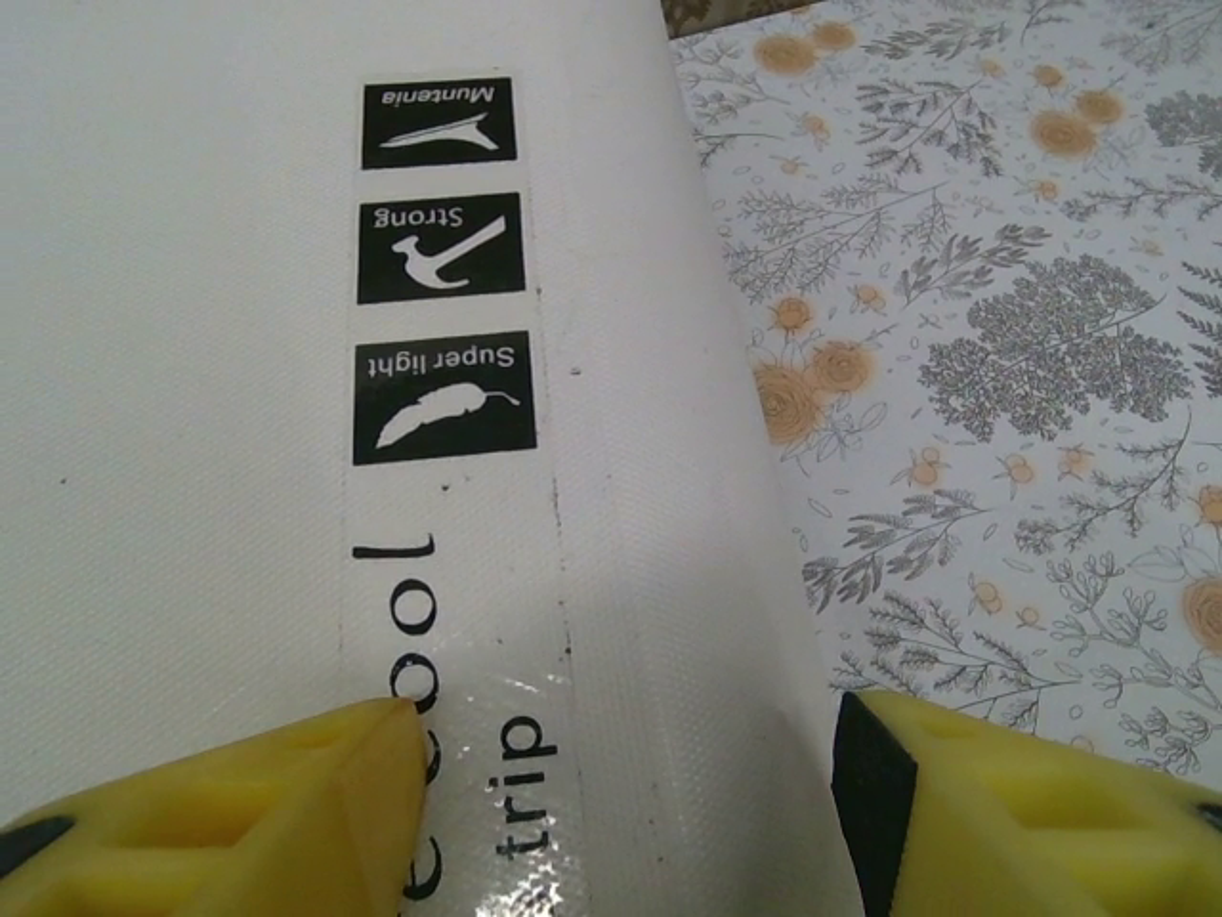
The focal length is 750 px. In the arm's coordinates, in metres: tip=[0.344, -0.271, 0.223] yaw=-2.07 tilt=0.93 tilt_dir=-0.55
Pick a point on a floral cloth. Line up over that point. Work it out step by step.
Floral cloth: at (965, 191)
Going straight down, the gripper lands at: (596, 804)
Gap right in the image ≈ 0.214 m
Gap up in the image ≈ 0.325 m
Image right, in the arm's axes = (cos(yaw), sin(yaw)) = (cos(-2.07), sin(-2.07)) = (-0.479, -0.878)
Image up, in the arm's axes = (-sin(yaw), cos(yaw)) = (0.878, -0.479)
Move = gap right × image right + gap up × image up = 0.214 × (-0.479, -0.878) + 0.325 × (0.878, -0.479) = (0.183, -0.344) m
Target = tip + move = (0.344, -0.271) + (0.183, -0.344) = (0.527, -0.615) m
Length of the move = √(0.183² + (-0.344)²) = 0.390 m
Lined up before moving (within 0.02 m)? 0.390 ≥ 0.02, so no
